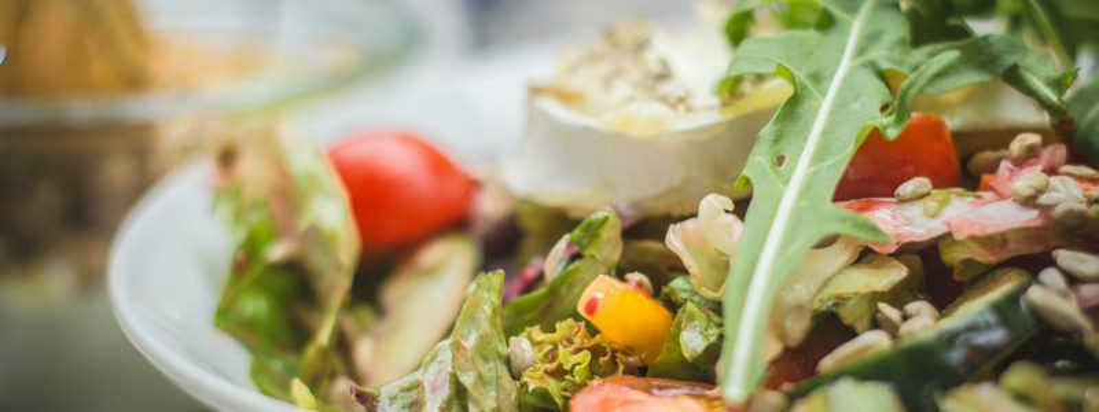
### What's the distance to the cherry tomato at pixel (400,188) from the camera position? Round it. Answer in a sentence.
It's 21 centimeters away.

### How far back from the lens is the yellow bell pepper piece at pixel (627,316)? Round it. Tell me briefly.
Approximately 14 centimeters.

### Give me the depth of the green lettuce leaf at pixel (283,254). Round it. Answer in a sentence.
The green lettuce leaf at pixel (283,254) sits about 19 centimeters away.

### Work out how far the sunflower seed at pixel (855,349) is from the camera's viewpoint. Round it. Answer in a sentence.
It's 12 centimeters away.

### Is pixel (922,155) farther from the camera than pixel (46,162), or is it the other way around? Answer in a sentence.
The farther one is pixel (46,162).

